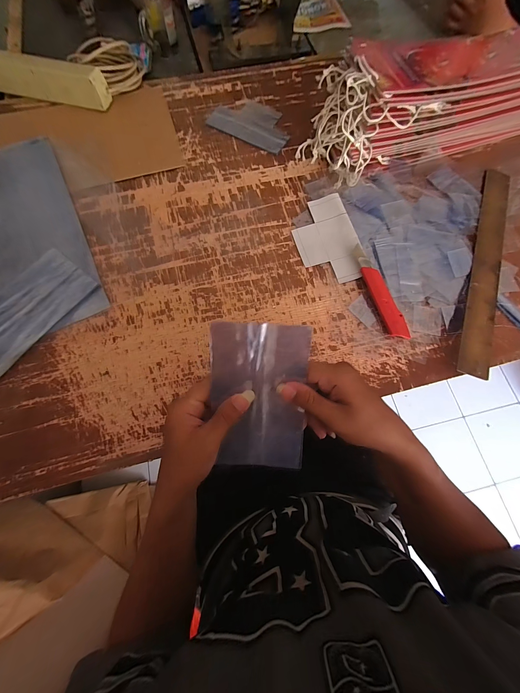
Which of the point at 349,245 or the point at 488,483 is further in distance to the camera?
the point at 488,483

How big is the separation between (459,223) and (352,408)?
1.409 feet

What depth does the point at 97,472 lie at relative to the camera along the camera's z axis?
0.36 m

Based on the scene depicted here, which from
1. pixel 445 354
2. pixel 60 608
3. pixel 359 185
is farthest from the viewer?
pixel 60 608

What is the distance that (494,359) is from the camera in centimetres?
39.6

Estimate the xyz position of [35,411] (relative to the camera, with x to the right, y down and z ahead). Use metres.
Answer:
(-0.332, 0.096, 0.376)

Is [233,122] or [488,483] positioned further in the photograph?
[488,483]

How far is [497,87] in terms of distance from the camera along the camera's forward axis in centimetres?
44.2

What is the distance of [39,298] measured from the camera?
403mm

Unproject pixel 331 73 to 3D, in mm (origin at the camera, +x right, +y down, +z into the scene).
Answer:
(119, -458, 425)

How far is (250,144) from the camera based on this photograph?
1.688ft

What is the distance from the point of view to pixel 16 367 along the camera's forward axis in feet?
1.26

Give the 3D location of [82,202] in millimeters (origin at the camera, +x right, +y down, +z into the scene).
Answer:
(-325, -265, 465)

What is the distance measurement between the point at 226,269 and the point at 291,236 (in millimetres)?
133

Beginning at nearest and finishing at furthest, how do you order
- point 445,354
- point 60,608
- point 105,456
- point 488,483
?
point 105,456, point 445,354, point 60,608, point 488,483

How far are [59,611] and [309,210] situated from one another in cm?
119.2

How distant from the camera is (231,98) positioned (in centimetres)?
55.1

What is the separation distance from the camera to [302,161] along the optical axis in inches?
19.94

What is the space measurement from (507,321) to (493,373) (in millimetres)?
1233

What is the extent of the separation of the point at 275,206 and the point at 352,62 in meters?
0.23

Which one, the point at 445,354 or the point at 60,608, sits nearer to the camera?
the point at 445,354

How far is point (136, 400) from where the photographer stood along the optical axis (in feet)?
1.25

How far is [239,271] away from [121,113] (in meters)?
0.44
